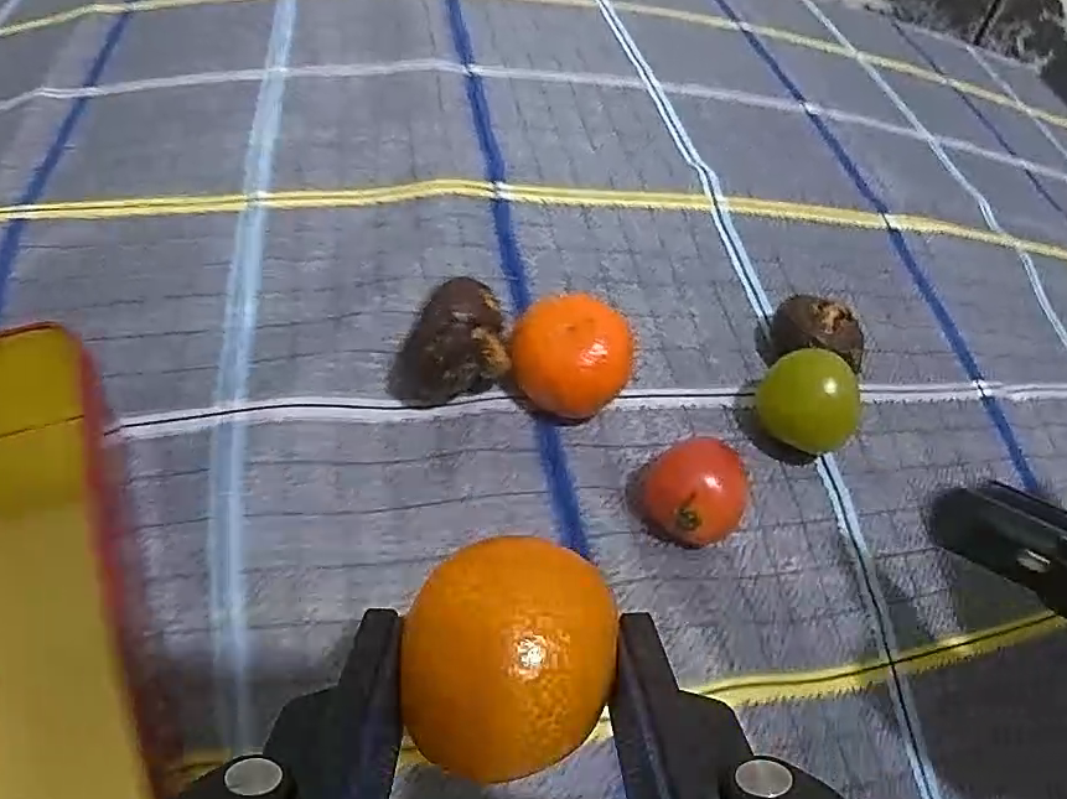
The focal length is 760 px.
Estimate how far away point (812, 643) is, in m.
0.221
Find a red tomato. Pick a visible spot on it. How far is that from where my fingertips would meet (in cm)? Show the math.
Where the fingertips would meet: at (501, 632), depth ≈ 13.1 cm
Red tomato: at (697, 482), depth ≈ 21.7 cm
Forward = object depth − fingertip depth = 21.7 − 13.1 = 8.6 cm
Right of the fingertips ≈ 5.7 cm
Down from the fingertips ≈ -2.1 cm
Straight-line distance = √(forward² + right² + down²) = √(8.6² + 5.7² + (-2.1)²) = 10.5 cm
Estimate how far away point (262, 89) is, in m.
0.342
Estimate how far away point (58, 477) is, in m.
0.212
